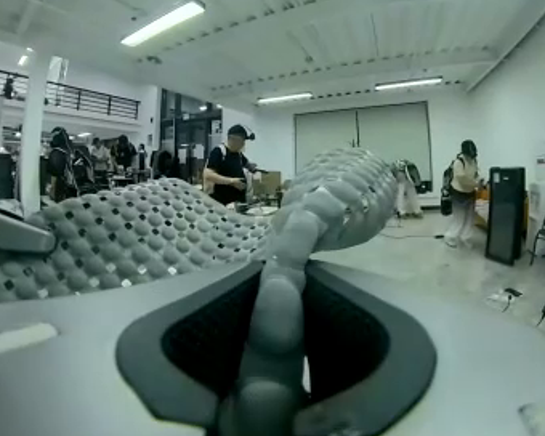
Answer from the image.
depth of the point at (258, 23): 6.4 feet
measured distance the point at (242, 0) to the point at (484, 2): 8.2 feet
the point at (242, 0) camera distance: 5.4 feet
the point at (415, 225) farther than the point at (427, 281) by: 5.7 feet
the point at (411, 205) depth: 13.5 feet
camera-to-point at (121, 58) distance: 8.9 feet
